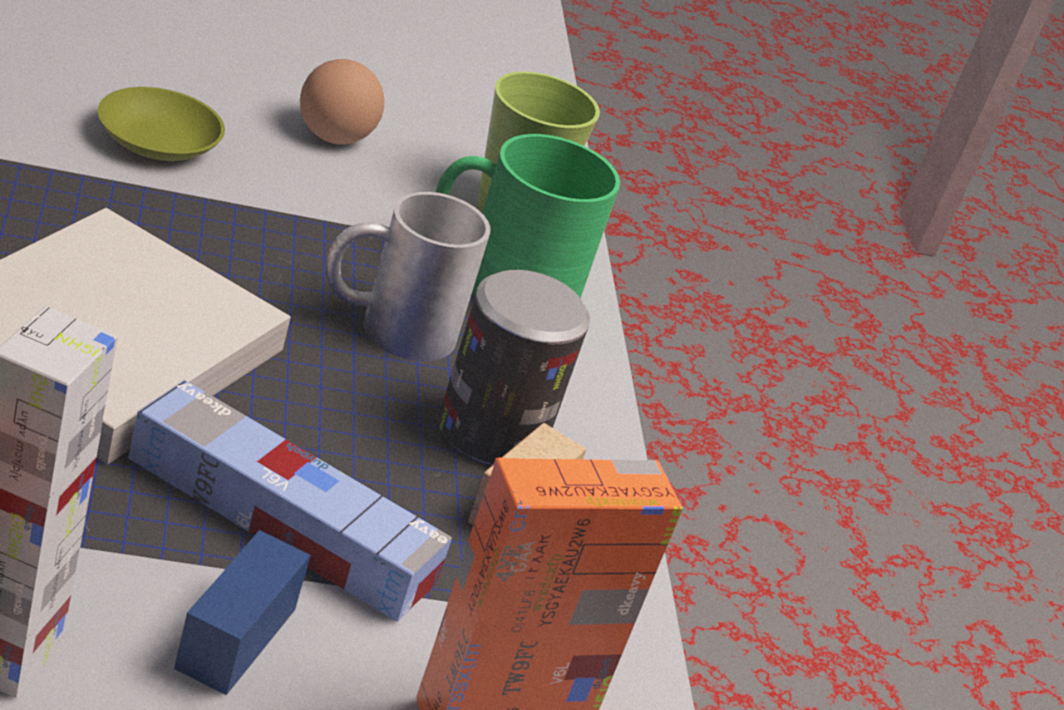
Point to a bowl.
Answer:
[160, 122]

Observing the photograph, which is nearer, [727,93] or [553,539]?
[553,539]

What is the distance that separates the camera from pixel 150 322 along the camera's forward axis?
1191 mm

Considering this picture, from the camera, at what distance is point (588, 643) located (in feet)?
3.23

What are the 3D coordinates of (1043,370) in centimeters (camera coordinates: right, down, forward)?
(83.2, 2.5, 305.7)

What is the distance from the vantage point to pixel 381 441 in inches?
47.43

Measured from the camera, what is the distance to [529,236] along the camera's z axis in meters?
1.32

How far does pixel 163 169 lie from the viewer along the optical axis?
1.40 metres

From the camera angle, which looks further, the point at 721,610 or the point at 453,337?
the point at 721,610

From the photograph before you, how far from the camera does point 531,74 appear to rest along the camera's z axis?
1454 millimetres

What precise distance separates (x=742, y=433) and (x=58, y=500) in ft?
6.11

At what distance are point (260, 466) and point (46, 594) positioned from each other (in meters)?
0.19

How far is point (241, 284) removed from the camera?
130.3 cm

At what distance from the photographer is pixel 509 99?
1.46 metres

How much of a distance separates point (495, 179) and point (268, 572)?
416mm

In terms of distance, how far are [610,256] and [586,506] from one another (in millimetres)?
2070

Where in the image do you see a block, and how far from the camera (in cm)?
(241, 612), 98.8 cm

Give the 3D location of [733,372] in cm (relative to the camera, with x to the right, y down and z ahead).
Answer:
(30.1, 2.5, 280.2)

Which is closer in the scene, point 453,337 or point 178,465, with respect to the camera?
point 178,465
